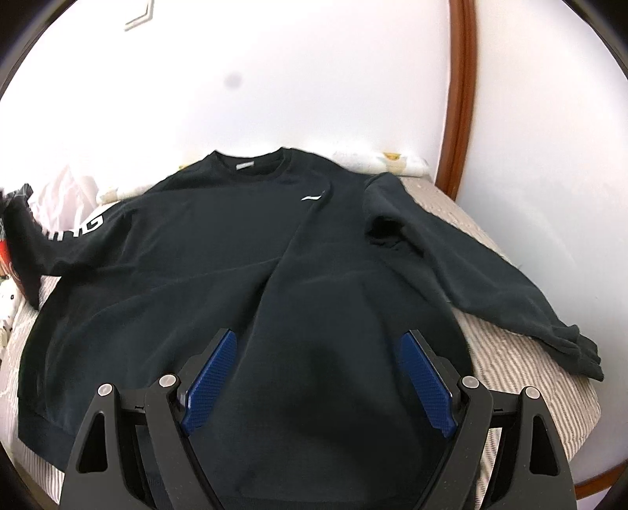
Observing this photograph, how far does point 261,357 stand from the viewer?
6.59 inches

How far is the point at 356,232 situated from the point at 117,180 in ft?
2.15

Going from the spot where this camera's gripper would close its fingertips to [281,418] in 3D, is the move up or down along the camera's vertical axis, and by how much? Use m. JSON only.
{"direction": "down", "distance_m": 0.063}

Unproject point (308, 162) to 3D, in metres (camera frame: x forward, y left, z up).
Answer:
(0.463, 0.019, 0.213)

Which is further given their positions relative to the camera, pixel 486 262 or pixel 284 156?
pixel 284 156

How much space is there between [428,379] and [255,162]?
493 millimetres

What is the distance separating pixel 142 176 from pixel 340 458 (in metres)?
0.67

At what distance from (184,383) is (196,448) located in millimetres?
100

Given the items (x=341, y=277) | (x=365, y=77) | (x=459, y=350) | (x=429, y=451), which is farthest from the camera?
(x=365, y=77)

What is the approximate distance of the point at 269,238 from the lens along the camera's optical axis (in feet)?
1.00

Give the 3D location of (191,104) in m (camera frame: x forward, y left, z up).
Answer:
(0.405, 0.289, 0.370)

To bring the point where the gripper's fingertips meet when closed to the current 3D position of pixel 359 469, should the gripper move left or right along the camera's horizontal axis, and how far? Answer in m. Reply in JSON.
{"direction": "right", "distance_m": 0.025}

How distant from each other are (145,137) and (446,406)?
2.282 ft

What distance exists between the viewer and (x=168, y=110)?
0.40 metres

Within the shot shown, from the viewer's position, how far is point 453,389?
62 millimetres

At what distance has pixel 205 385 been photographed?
74 millimetres

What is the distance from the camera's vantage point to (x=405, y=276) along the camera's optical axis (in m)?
0.22

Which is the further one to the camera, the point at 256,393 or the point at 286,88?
the point at 286,88

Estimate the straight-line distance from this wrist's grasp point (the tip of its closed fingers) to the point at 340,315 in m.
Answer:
0.07

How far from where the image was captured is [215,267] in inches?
10.10

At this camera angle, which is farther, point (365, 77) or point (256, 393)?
point (365, 77)

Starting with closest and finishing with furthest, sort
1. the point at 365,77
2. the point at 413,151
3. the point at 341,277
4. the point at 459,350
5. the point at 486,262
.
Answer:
the point at 459,350 < the point at 341,277 < the point at 486,262 < the point at 365,77 < the point at 413,151

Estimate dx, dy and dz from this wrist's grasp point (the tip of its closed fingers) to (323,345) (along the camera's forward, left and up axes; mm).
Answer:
(47, -3, -23)

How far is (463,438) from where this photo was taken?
0.139ft

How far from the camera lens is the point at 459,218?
0.39 m

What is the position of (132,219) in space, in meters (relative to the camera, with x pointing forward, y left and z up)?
(0.336, 0.334, 0.084)

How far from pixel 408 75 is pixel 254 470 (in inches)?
27.84
